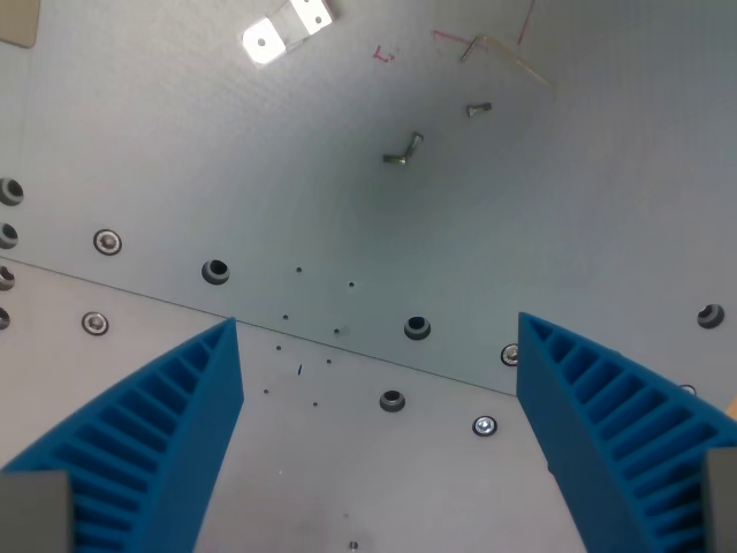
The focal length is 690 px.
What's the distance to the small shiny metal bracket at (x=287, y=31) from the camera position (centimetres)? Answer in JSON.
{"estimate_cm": 38.3}
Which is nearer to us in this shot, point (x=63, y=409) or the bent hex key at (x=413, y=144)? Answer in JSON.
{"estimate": "bent hex key at (x=413, y=144)"}
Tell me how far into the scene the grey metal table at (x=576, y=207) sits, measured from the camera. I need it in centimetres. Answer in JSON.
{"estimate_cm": 44.3}
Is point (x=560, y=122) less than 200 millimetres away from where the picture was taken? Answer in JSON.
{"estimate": false}
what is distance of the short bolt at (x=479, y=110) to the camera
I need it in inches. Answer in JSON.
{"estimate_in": 16.5}
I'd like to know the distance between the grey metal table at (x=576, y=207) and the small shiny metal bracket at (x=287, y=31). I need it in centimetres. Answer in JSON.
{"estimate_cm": 20.6}
